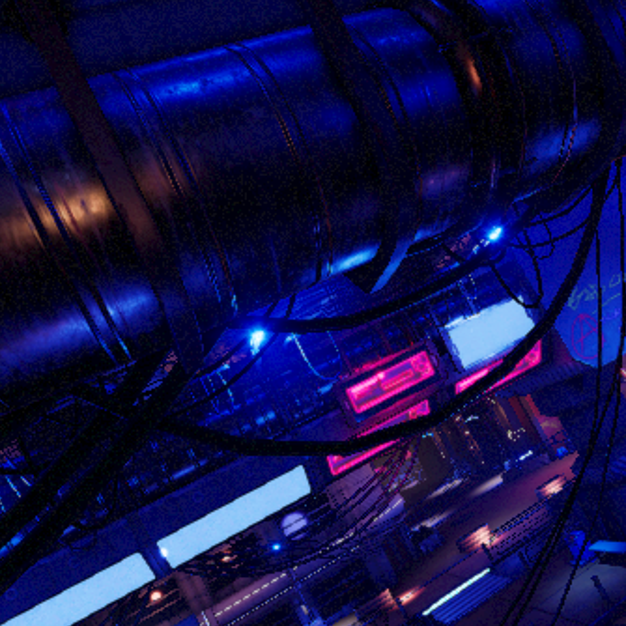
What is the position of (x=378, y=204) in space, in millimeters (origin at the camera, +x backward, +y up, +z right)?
(-4026, 714, 461)

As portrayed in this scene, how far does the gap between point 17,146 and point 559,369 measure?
21427mm

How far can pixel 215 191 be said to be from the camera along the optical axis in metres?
3.60

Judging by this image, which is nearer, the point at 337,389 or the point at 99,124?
the point at 99,124

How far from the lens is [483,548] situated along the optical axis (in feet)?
101

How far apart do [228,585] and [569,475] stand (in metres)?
23.6

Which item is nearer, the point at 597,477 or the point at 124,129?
the point at 124,129

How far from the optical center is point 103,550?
16.9 meters

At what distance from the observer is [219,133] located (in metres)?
3.63

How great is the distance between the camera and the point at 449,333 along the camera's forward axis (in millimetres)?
19647

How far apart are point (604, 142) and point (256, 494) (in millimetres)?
15708

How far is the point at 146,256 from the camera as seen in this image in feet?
10.8

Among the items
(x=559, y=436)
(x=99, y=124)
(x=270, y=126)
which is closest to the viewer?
(x=99, y=124)

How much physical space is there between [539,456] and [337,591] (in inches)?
818

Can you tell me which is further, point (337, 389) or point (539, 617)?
point (539, 617)

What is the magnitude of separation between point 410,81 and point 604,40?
153cm

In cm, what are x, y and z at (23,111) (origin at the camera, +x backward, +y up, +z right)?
(-361, 108, -153)

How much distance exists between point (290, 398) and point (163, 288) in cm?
1582

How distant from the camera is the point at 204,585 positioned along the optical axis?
3554 centimetres

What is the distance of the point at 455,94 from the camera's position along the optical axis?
402cm

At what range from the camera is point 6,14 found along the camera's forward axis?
356cm

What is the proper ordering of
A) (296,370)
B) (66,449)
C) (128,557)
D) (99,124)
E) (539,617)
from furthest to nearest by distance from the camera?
(539,617), (296,370), (128,557), (66,449), (99,124)

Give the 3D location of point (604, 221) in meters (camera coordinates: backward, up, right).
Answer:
(-22.16, 3.57, 11.44)
